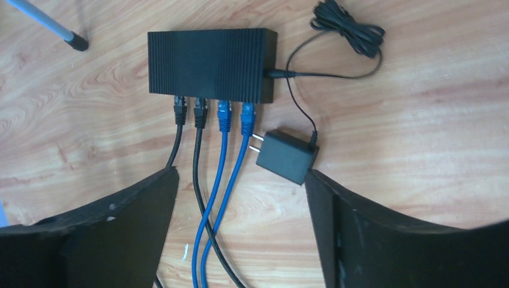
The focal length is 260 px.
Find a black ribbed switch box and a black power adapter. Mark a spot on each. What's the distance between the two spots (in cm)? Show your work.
Black ribbed switch box: at (209, 64), depth ≈ 24.8 cm
Black power adapter: at (287, 156), depth ≈ 23.1 cm
Gap in the image plane ≈ 11.4 cm
Depth gap = 24.8 − 23.1 = 1.7 cm
Distance = √(gap in the image plane² + depth gap²) = √(11.4² + 1.7²) = 11.5 cm
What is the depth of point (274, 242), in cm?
28.5
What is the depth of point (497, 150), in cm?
18.5
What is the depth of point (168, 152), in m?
0.331
